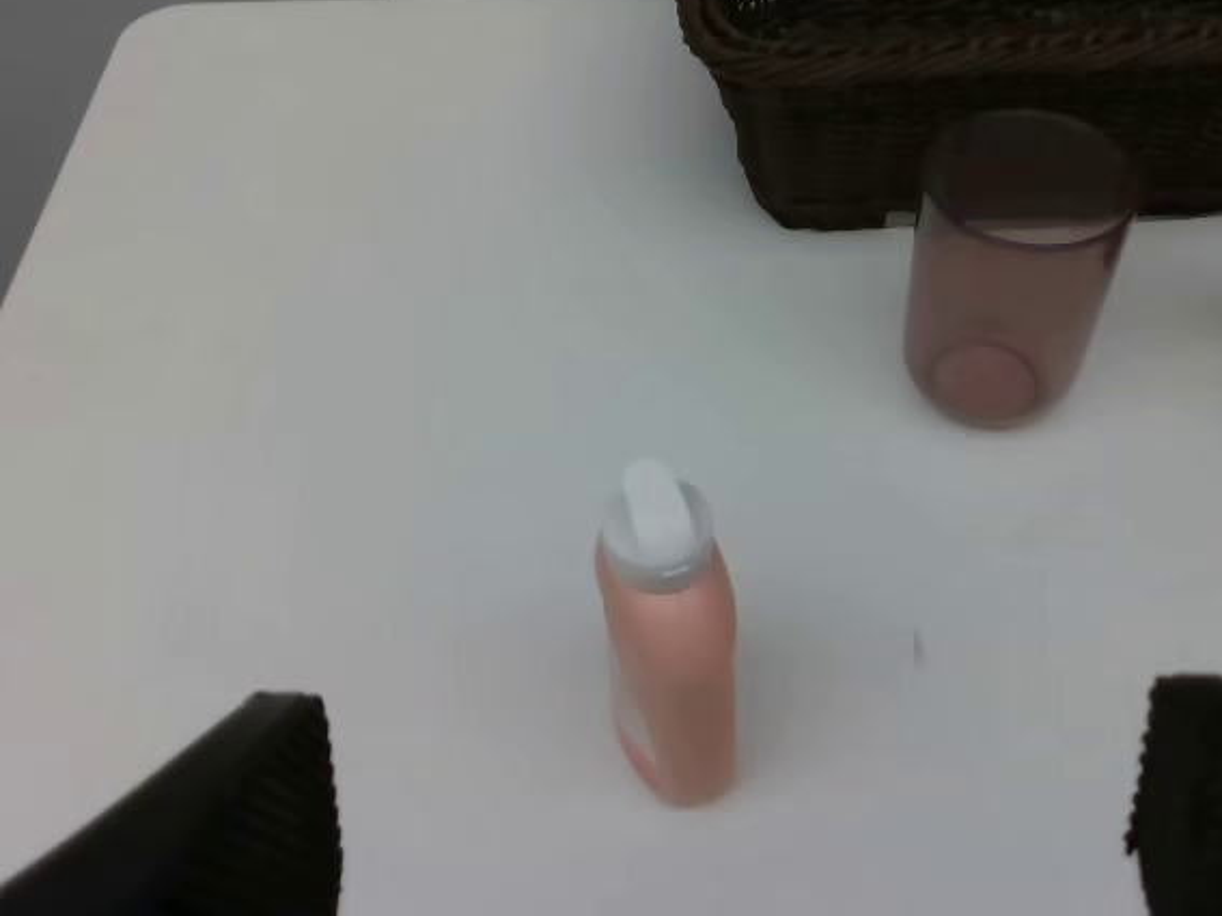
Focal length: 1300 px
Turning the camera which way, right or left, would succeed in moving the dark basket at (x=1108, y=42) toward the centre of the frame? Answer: right
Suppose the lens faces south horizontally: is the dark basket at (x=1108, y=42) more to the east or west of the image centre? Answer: west
